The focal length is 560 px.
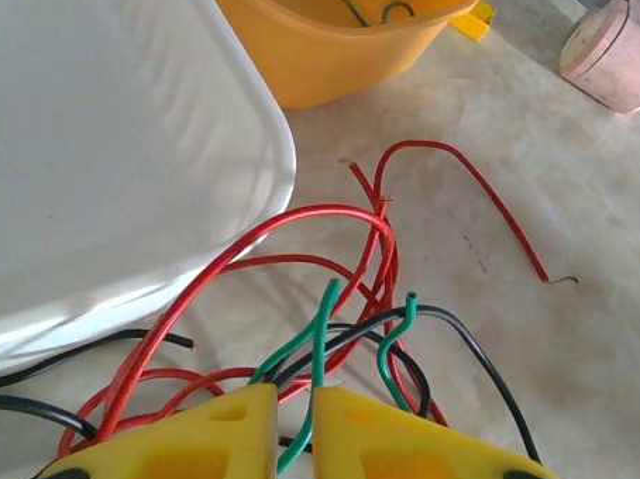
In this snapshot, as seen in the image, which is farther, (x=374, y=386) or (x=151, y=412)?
(x=374, y=386)

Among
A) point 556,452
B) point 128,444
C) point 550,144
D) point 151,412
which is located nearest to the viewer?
point 128,444

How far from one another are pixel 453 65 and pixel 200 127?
0.211 m

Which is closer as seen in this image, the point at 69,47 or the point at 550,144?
the point at 69,47

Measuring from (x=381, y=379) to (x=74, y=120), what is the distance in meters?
0.170

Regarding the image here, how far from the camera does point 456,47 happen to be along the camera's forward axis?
0.382m

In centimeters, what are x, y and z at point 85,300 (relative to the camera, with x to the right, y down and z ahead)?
(-5.8, 1.5, 13.4)

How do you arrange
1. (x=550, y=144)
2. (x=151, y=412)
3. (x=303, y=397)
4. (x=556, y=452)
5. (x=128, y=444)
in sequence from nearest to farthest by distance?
(x=128, y=444), (x=151, y=412), (x=303, y=397), (x=556, y=452), (x=550, y=144)

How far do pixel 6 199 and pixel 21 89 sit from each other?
0.056 m

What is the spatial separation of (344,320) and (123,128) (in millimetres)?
127

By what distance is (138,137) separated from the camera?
0.781 feet

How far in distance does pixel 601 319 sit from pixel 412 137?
13.9 centimetres

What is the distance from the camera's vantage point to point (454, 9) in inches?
10.84

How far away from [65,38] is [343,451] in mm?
248

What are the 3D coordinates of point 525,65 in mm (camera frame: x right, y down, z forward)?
(149, -127, 404)

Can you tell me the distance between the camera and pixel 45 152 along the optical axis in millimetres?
218

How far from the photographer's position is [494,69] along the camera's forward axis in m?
0.385

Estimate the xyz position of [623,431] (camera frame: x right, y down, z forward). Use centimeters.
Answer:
(14.0, 8.9, 26.6)

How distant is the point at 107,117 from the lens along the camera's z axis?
0.778ft

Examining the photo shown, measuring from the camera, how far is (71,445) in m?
0.174

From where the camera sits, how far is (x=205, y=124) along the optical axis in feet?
0.725

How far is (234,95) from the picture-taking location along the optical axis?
7.80 inches

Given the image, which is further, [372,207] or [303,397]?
[372,207]
